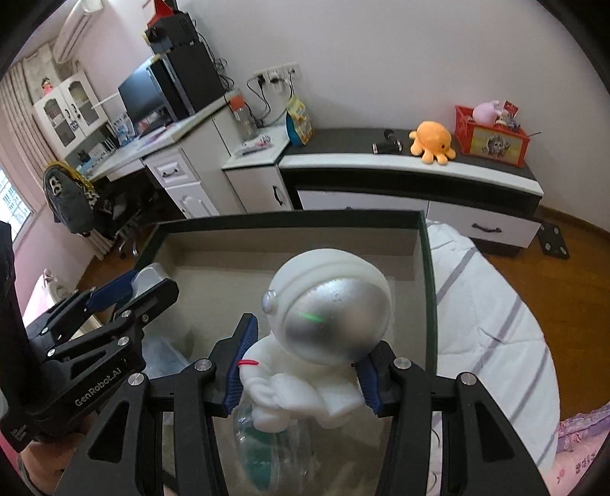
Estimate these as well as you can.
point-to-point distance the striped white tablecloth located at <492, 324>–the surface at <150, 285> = 27.8 centimetres
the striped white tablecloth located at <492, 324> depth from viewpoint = 14.0 centimetres
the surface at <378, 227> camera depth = 18.2 centimetres
